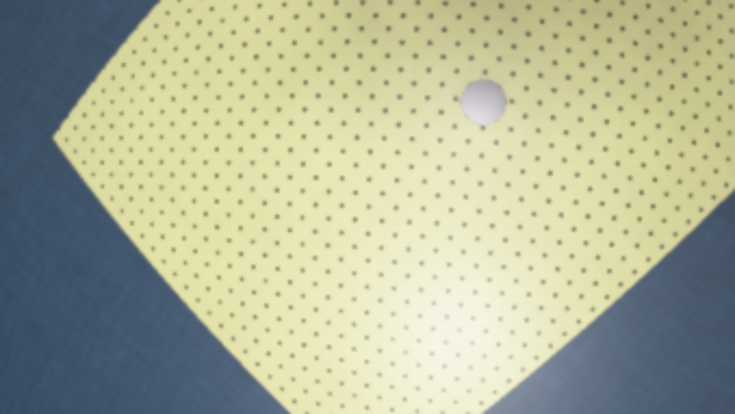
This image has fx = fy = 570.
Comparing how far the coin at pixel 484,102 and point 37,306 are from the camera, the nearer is the coin at pixel 484,102.
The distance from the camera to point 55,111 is 13.9 inches.
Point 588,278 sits 12.1 inches from the camera.
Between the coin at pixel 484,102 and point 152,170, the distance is 8.0 inches.
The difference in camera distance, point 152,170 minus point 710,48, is 2.5 inches.
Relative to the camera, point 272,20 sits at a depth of 12.6 inches.
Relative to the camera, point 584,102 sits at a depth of 11.7 inches.
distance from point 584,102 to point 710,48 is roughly 3.4 inches
